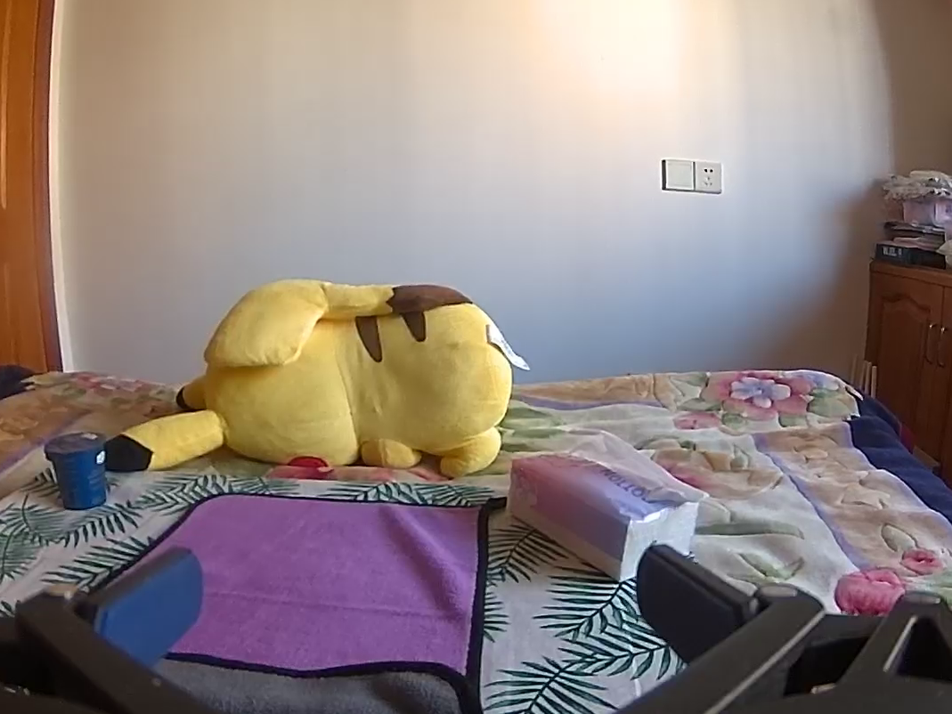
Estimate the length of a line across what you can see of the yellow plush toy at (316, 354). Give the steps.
Real size ≈ 20.3 cm
Opposite edges: (315, 457), (318, 281)
Size in the image = √((318 - 315)² + (457 - 281)²) = 176 px
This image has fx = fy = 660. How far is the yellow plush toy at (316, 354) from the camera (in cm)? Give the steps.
Distance = focal length · real size / size in the image = 660 · 20.3 / 176 = 76.1 cm
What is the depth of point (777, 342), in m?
1.575
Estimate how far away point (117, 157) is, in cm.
166.7
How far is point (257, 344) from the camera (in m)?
0.702
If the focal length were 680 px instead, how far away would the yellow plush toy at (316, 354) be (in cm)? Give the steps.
Distance = focal length · real size / size in the image = 680 · 20.3 / 176 = 78.4 cm
